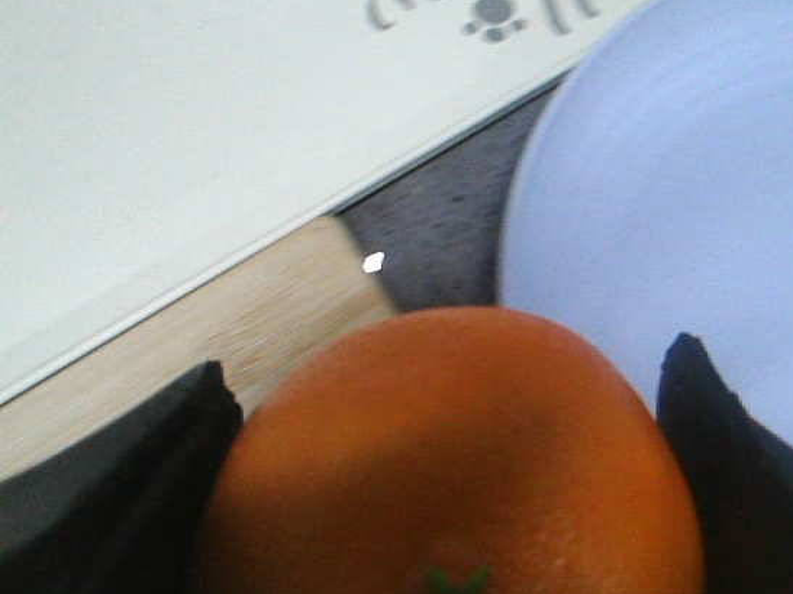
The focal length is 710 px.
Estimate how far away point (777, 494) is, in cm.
8.1
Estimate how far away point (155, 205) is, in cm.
23.1
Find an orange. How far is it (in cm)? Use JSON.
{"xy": [453, 446], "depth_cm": 8.4}
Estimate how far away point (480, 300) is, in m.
0.216
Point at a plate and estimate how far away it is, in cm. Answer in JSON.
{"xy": [719, 186], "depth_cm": 22.8}
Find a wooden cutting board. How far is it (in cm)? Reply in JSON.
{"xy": [297, 294], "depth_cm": 20.9}
